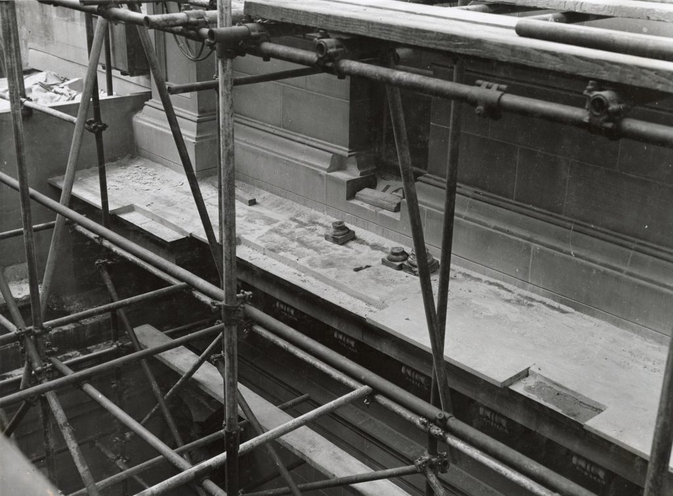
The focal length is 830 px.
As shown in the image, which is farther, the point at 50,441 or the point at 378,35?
the point at 50,441

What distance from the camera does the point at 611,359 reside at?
6.68 m

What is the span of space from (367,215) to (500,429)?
10.8ft

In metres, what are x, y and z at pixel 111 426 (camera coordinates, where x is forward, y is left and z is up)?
(10.17, 2.77, -2.19)

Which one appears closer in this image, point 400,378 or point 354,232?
point 400,378

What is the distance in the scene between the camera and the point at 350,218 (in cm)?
947

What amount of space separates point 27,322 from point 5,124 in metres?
2.52

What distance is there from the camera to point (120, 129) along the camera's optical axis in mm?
11852

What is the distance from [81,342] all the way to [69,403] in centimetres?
83

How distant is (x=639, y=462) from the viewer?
5586 mm

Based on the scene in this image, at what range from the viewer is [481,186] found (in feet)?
26.8

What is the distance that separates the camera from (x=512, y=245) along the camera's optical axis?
309 inches

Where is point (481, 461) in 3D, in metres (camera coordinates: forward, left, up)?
(4.65, -0.81, -1.20)

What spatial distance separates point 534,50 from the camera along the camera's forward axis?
10.3ft

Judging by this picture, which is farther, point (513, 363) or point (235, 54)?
point (513, 363)

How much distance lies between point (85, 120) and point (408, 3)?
336cm

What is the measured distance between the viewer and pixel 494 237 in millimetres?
7977

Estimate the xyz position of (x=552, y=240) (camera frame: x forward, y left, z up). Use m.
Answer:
(7.60, -1.98, 0.07)

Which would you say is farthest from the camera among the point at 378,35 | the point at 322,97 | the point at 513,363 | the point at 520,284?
the point at 322,97

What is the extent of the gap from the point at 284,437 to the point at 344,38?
3.95 metres

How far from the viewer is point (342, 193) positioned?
948 centimetres

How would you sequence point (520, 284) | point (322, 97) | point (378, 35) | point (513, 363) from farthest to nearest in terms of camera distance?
point (322, 97) → point (520, 284) → point (513, 363) → point (378, 35)

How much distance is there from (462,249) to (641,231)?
6.02 feet
